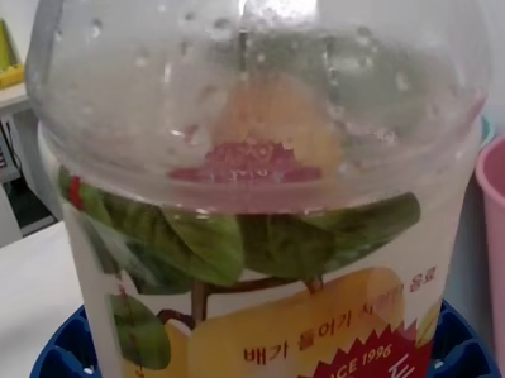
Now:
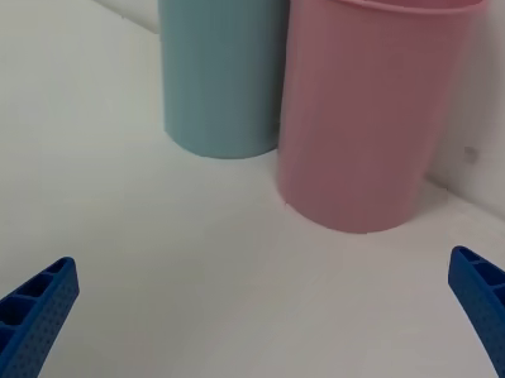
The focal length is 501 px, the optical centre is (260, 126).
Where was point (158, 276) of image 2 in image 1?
out of view
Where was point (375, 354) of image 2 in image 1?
out of view
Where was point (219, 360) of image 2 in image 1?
out of view
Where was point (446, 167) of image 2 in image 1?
out of view
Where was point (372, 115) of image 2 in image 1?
out of view
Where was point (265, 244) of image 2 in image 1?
out of view
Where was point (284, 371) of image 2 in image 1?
out of view
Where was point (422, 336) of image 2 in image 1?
out of view
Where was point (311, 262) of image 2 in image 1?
out of view
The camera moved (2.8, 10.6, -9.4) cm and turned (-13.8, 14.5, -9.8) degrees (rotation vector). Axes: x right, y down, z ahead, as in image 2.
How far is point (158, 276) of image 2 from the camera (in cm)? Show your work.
In image 1: out of view, so can't triangulate
Depth by eye ≈ 40.9 cm
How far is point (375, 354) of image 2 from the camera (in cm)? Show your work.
In image 1: out of view, so can't triangulate
Depth by eye ≈ 36.3 cm
